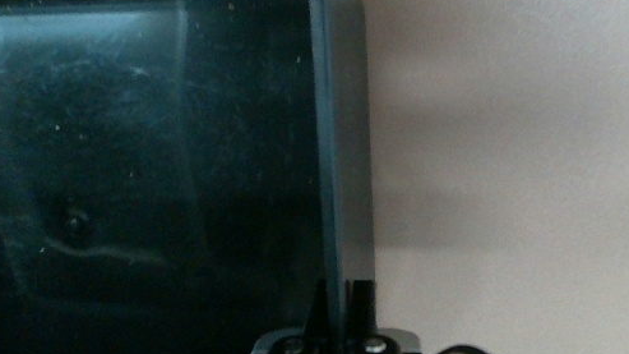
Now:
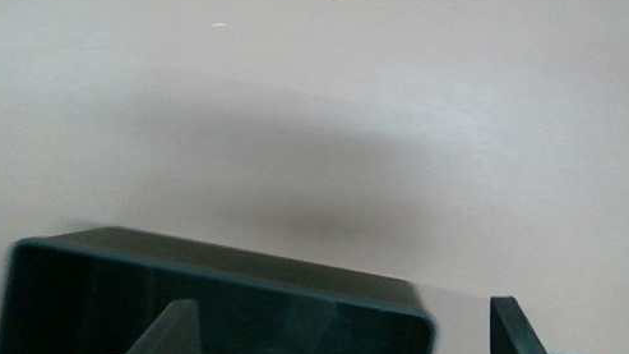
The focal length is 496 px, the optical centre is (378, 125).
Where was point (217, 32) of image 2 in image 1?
out of view
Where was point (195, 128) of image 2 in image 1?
out of view
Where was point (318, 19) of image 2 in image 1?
out of view
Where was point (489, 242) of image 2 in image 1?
out of view
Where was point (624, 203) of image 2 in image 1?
out of view
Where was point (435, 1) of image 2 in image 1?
out of view
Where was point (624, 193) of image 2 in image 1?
out of view
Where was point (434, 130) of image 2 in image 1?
out of view
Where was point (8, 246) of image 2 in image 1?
out of view
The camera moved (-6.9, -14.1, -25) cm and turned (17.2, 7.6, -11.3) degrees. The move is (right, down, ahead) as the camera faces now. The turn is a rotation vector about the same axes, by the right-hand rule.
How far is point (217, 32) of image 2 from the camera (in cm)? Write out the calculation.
In image 1: out of view, so can't triangulate
Depth by eye ≈ 46.5 cm
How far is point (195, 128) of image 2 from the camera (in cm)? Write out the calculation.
In image 1: out of view, so can't triangulate
Depth by eye ≈ 46.4 cm
